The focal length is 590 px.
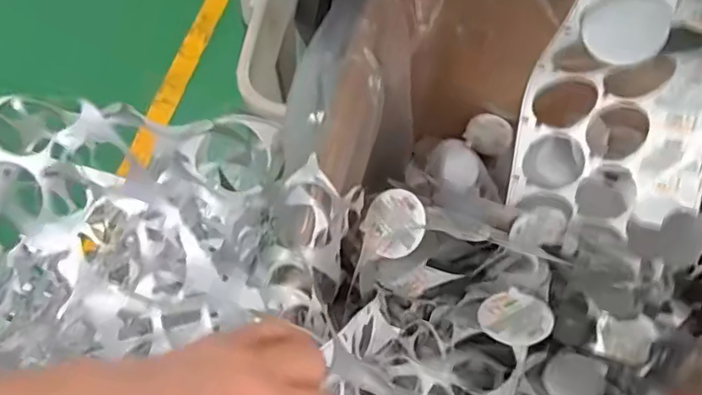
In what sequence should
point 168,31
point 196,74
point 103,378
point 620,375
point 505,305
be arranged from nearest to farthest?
point 103,378 < point 505,305 < point 620,375 < point 196,74 < point 168,31

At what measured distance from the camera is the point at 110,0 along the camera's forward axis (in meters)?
1.58

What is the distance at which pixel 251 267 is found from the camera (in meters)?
0.40

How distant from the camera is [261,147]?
0.42 meters

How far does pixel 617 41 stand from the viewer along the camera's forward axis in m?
0.41

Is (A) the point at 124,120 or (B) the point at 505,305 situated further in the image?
(B) the point at 505,305

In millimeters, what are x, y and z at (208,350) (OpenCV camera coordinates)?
(-60, 64, 249)

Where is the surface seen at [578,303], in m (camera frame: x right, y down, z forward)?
(0.239, 0.111, 0.624)

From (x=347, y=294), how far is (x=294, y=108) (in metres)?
0.15

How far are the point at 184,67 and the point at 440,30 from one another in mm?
1068

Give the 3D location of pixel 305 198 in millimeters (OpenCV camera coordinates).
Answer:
(-32, 1, 416)

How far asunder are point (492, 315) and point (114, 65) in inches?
60.72

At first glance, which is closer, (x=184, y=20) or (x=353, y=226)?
(x=353, y=226)

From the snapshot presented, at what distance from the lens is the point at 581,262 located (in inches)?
24.26

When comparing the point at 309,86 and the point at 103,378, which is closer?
the point at 103,378

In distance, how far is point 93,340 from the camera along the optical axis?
13.16 inches

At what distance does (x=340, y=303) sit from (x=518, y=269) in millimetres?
240

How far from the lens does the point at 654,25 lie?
0.39 m

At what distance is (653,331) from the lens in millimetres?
661

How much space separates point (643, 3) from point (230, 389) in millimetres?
344

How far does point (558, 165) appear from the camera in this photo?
651 millimetres

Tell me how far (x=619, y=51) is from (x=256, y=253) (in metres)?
0.29

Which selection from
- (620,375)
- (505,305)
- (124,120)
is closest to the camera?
(124,120)
